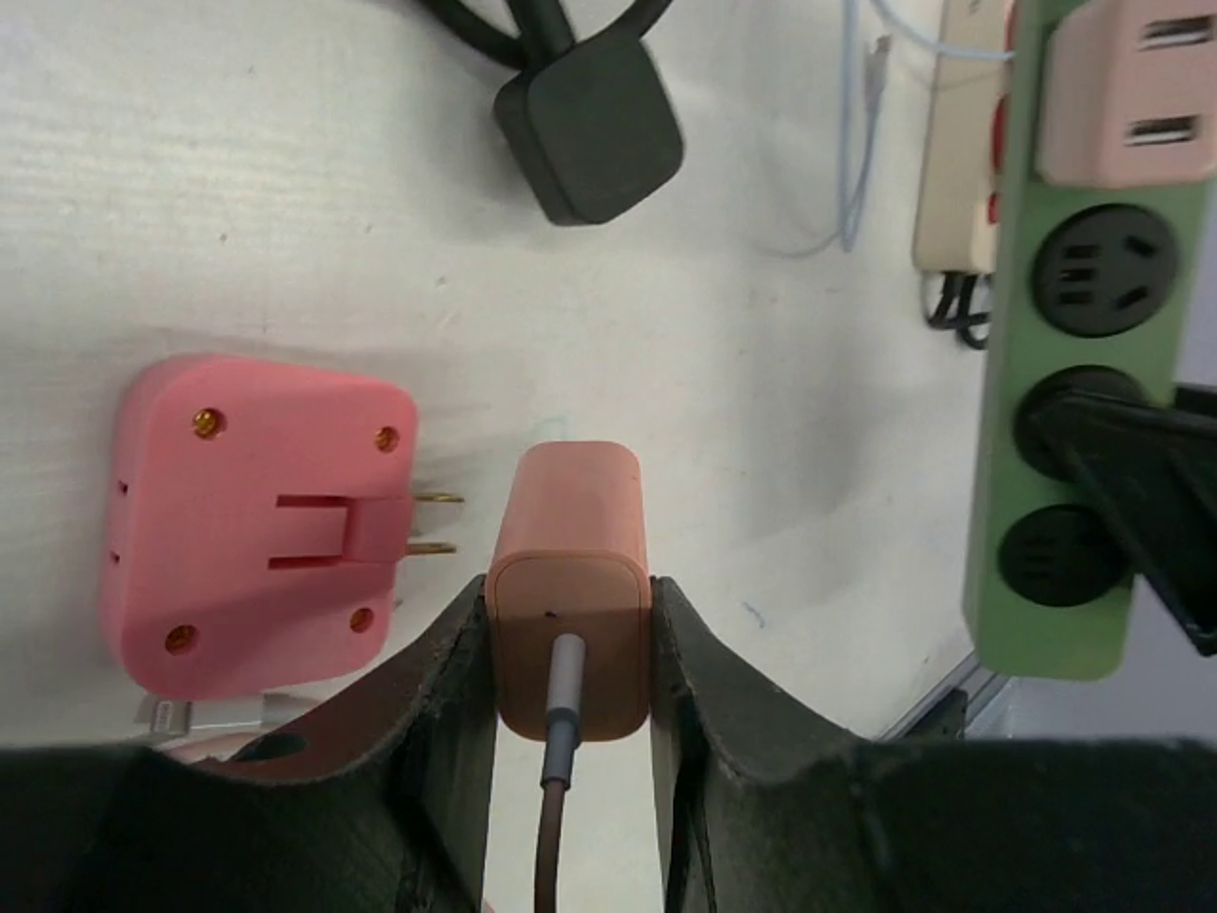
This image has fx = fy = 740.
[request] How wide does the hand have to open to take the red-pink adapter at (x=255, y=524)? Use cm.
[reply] 5.7
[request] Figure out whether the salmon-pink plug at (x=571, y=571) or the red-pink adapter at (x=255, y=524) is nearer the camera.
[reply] salmon-pink plug
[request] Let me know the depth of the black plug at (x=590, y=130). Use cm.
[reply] 16.4
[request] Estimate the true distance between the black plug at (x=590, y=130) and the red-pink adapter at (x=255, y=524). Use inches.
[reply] 4.3
